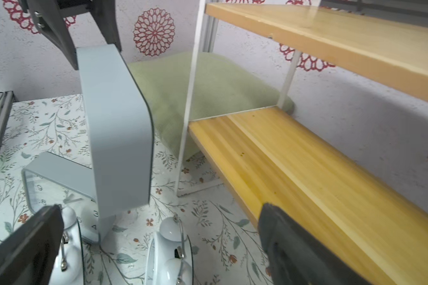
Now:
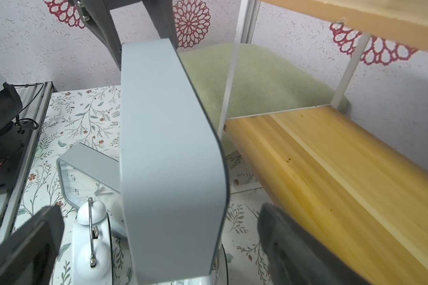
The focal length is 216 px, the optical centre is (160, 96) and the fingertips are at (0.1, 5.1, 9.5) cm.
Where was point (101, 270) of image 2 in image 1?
[72, 274]
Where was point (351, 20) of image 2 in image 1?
[277, 36]
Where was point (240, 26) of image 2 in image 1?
[197, 38]
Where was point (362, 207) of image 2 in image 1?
[298, 188]
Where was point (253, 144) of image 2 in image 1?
[212, 142]
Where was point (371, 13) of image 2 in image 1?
[290, 31]
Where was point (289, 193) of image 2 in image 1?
[242, 182]
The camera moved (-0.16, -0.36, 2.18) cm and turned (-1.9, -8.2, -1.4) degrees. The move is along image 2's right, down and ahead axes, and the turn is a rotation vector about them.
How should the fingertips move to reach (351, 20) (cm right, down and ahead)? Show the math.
Same point in image 1: (277, 36)
Lens distortion: small
Corrected for the turn = (277, 36) rotated by (1.9, 8.2, 1.4) degrees = (324, 26)
Disparity in x = 324 - 351 = -27 px
Pixels from centre = 324 - 160 = 164 px
Depth = (focal length * move right - pixels from centre * move ahead) / disparity = (216 * (-0.16) - 164 * 2.18) / (-27) = (-34.56 - 357.52) / (-27) = -392.08 / (-27) = 14.5 cm
Right of the camera: about 12.8 cm
Down from the camera: about -4.8 cm
Offset = (right, down, depth) - fingertips = (12.8, -4.8, 14.5) - (0.1, 5.1, 9.5) = (12.7, -9.9, 5.0) cm
Would the fingertips close on that exact spot? no
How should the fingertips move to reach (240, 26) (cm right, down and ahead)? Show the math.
Same point in image 1: (197, 38)
Lens distortion: small
Corrected for the turn = (197, 38) rotated by (1.9, 8.2, 1.4) degrees = (232, 29)
Disparity in x = 232 - 240 = -8 px, too small to triangulate
Depth: about 24.8 cm
Right of the camera: about 9.2 cm
Down from the camera: about -7.4 cm
Offset = (right, down, depth) - fingertips = (9.2, -7.4, 24.8) - (0.1, 5.1, 9.5) = (9.1, -12.5, 15.3) cm
Would the fingertips close on that exact spot? no
